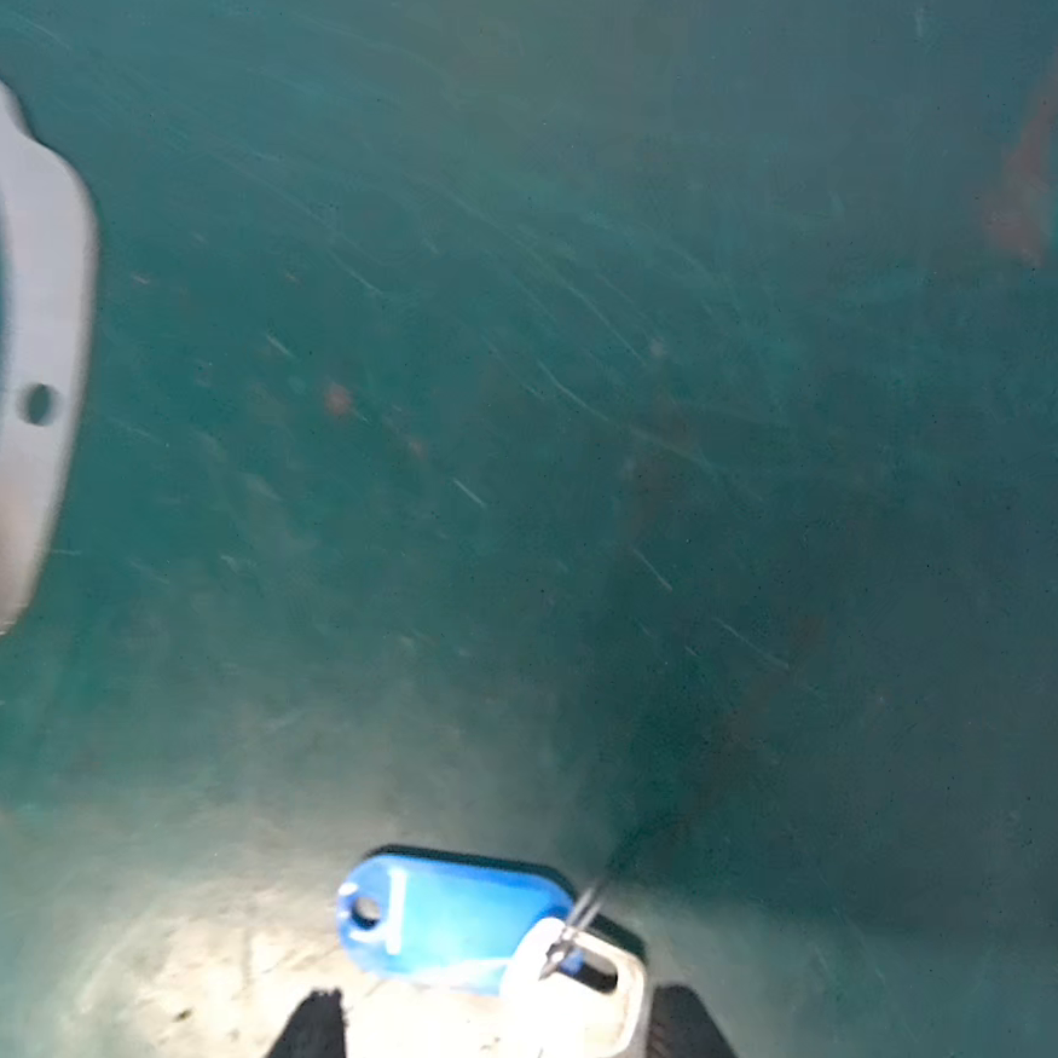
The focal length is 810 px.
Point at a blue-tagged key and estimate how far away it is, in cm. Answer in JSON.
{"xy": [434, 915], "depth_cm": 15.9}
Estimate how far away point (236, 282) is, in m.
0.178
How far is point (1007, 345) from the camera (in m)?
0.152
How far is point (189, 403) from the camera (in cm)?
17.8
